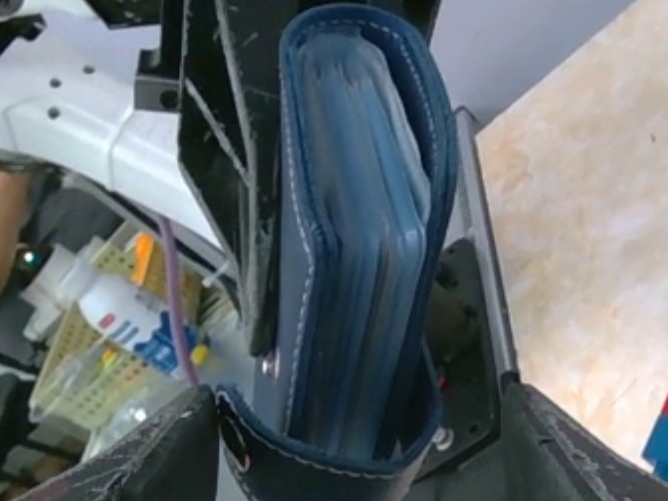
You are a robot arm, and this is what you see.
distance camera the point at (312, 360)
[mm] Around 133 mm.
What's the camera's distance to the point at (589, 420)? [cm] It's roughly 44.2 cm from the lens.
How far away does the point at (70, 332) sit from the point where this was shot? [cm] 109.4 cm from the camera.
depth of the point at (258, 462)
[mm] I'd estimate 141 mm.
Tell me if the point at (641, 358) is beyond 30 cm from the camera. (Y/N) Y
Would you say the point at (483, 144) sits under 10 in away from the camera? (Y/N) N
